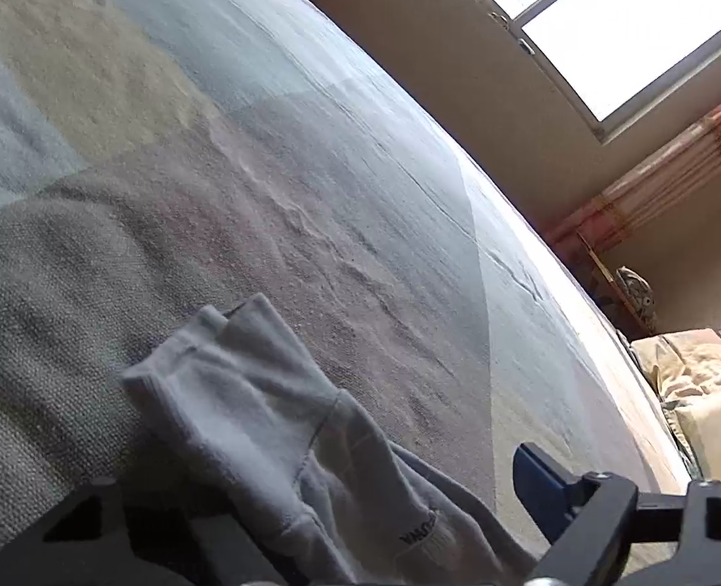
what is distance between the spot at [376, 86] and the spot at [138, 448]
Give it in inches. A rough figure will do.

31 in

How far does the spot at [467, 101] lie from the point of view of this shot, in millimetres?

I'd say 2048 mm.

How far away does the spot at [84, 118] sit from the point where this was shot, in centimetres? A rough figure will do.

The depth is 17 cm.

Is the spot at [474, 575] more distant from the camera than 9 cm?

Yes

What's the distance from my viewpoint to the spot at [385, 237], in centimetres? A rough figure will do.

It's roughly 33 cm from the lens.

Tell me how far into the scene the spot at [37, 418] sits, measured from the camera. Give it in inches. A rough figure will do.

Roughly 4 in.

